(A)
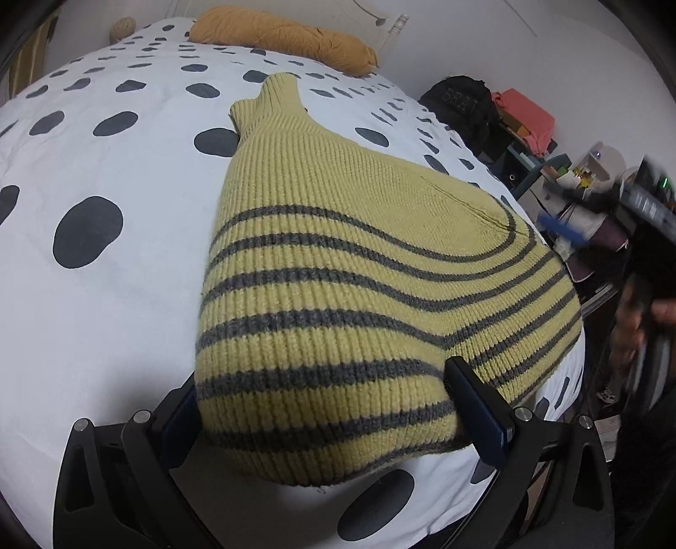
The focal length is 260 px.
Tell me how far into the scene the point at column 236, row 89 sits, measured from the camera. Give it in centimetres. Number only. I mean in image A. 31.9
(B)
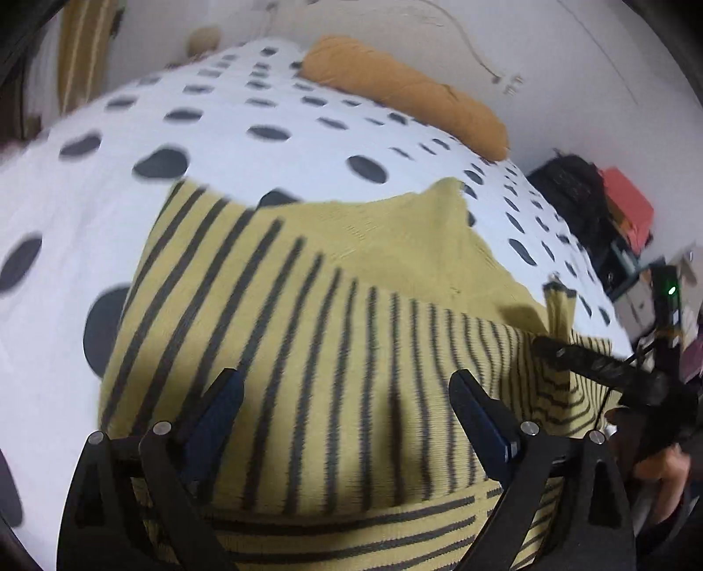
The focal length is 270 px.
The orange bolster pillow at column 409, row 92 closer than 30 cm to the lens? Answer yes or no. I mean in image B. No
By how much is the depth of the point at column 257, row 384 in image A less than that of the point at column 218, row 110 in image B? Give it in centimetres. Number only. 25.1
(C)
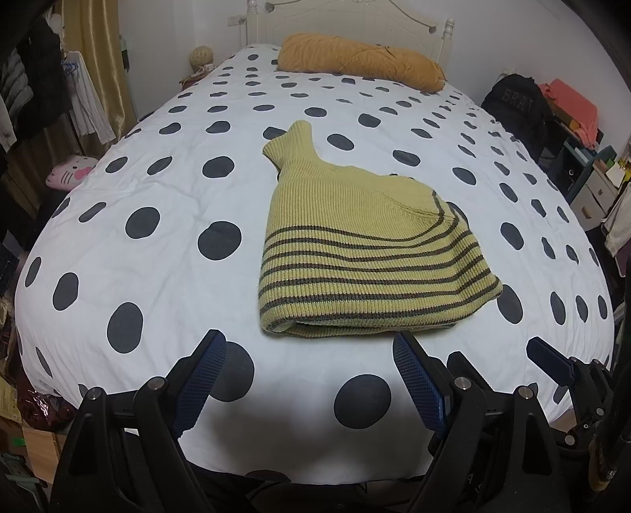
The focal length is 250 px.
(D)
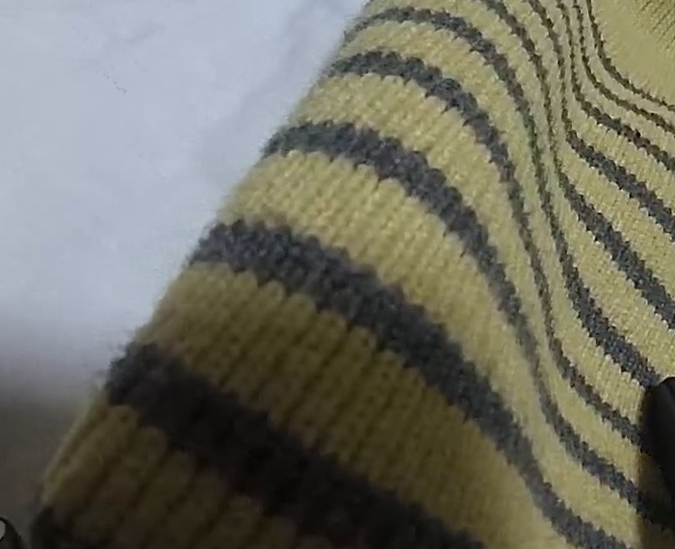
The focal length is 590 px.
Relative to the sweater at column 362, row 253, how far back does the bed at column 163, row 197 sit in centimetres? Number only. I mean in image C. 10.7
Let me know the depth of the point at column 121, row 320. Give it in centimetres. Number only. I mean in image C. 22.5
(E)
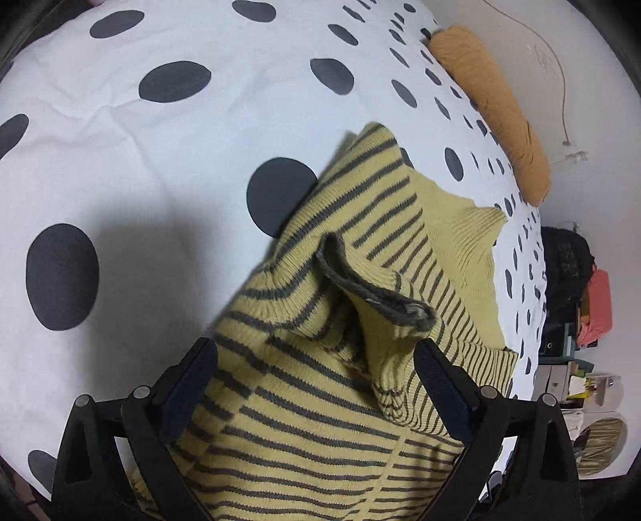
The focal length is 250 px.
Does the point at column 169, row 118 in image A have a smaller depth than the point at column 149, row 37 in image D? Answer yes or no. No
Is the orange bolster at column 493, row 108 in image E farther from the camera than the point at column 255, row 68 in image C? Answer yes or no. No
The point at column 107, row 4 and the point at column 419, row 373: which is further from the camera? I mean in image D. point at column 107, row 4
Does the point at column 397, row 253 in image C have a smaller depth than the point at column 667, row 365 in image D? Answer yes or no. No
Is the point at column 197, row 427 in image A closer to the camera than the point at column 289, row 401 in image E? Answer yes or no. Yes
